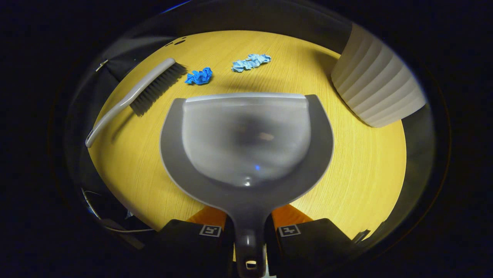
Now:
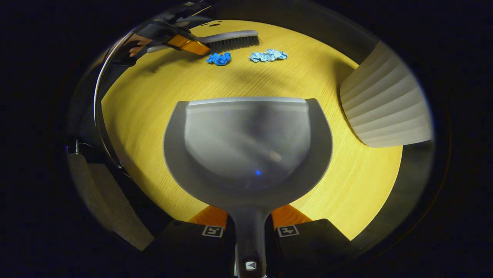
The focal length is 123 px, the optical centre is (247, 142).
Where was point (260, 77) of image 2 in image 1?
[253, 87]
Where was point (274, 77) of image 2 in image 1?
[267, 84]
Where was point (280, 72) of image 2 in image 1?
[271, 77]
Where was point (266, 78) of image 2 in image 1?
[259, 87]
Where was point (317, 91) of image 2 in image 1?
[313, 88]
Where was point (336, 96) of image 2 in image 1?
[331, 89]
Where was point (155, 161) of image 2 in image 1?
[169, 210]
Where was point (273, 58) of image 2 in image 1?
[258, 63]
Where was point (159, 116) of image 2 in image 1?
[153, 158]
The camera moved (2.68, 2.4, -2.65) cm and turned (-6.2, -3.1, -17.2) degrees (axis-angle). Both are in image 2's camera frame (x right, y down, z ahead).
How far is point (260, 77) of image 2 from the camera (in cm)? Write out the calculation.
In image 1: (253, 87)
Lens distortion: too large to triangulate
Depth by eye ≈ 19.7 cm
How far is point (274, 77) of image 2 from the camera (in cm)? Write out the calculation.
In image 1: (267, 84)
Lens distortion: too large to triangulate
Depth by eye ≈ 19.7 cm
